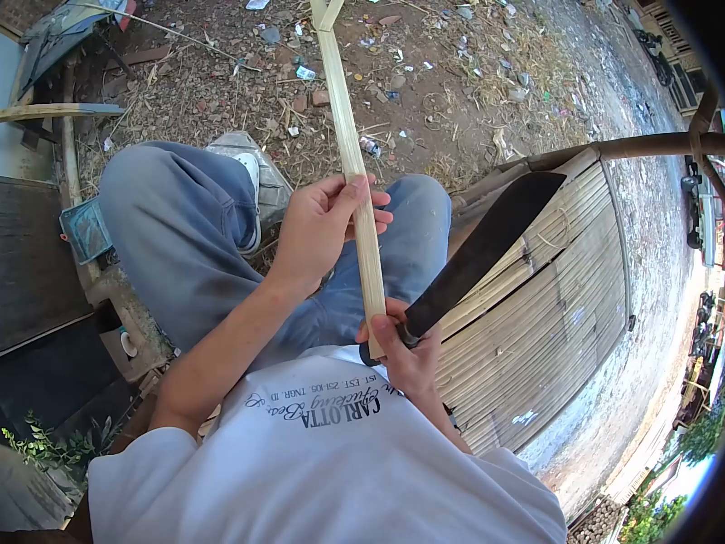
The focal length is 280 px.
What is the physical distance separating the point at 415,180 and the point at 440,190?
5.4cm

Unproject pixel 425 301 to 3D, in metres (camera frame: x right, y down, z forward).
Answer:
(0.057, 0.026, 0.247)

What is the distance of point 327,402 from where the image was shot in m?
0.306

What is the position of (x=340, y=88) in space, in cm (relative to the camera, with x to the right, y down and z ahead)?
(-1.8, -19.8, 25.3)

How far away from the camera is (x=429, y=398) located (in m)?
0.294

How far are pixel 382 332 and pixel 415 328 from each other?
3.2cm

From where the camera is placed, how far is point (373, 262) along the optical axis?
267 mm

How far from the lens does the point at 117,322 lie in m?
0.921

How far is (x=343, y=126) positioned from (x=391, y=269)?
236 mm

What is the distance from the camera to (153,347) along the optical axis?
3.041 feet

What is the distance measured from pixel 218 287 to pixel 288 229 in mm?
114

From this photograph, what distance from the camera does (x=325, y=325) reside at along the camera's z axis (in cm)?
38.5

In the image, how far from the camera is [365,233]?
0.868 ft

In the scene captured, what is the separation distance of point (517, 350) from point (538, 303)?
0.432 ft

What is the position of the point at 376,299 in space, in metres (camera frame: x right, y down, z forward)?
(0.013, 0.026, 0.269)

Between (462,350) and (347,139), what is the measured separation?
511 millimetres

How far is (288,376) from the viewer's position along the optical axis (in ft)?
1.036

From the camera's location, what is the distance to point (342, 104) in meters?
0.254
